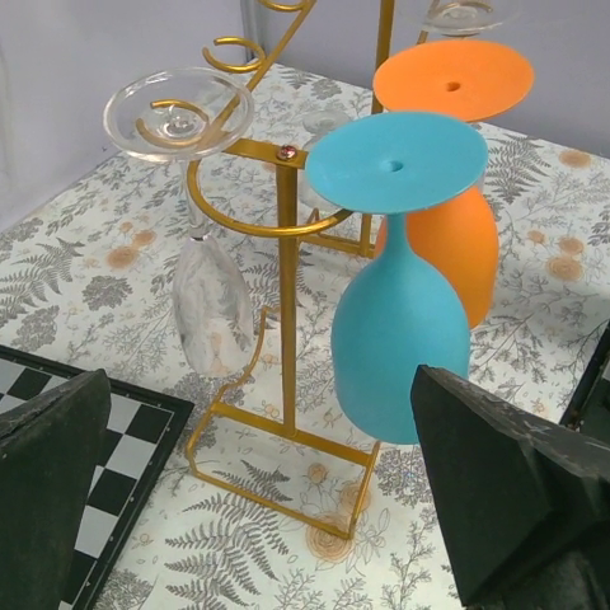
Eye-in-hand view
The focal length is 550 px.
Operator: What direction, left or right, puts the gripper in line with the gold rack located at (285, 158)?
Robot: right
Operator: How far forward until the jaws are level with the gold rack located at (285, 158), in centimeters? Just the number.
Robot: 12.8
